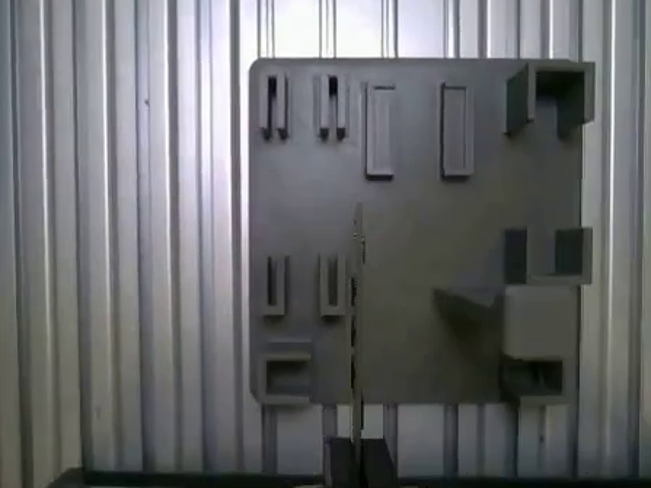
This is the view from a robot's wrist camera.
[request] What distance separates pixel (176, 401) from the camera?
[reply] 363 mm.
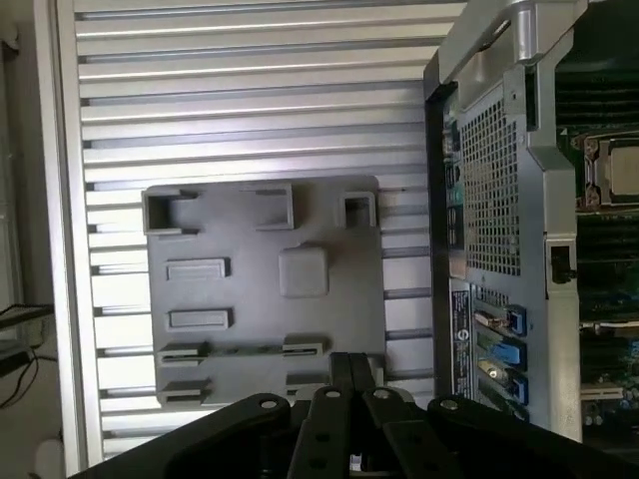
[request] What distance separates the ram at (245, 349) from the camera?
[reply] 364 mm.
